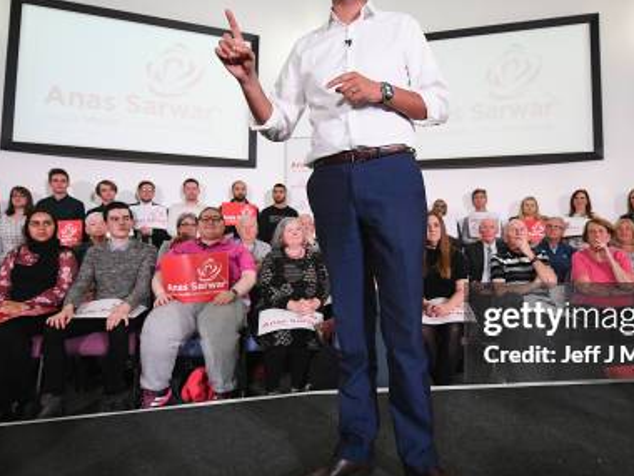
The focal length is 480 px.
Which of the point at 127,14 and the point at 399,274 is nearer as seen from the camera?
the point at 399,274

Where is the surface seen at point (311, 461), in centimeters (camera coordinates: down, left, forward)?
(73, 1, 159)

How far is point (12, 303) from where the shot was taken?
3.03 m

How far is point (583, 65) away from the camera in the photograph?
16.2ft

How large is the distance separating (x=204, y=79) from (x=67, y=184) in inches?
73.4

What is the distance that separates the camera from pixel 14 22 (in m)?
5.20

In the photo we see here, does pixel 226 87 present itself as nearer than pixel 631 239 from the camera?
No

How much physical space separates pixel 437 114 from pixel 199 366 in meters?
2.40

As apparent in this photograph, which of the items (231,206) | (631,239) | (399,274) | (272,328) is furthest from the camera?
(231,206)

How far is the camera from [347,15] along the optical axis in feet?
4.72

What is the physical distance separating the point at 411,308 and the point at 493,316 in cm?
194

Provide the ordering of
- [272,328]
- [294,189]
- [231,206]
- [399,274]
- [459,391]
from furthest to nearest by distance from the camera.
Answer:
[294,189] > [231,206] > [272,328] > [459,391] > [399,274]

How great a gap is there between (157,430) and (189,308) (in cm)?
106

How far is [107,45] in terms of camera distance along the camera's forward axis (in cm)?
543

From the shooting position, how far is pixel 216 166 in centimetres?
572

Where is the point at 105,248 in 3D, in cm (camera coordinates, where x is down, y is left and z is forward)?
(6, 140, 342)

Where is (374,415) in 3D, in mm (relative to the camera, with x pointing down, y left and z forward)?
(512, -174, 1393)

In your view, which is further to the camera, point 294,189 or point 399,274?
point 294,189

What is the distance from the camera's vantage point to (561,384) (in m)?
2.34

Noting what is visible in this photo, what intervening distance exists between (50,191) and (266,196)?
2.21 m

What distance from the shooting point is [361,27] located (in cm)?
141

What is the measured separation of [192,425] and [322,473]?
2.80 feet

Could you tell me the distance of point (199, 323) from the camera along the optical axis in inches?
114
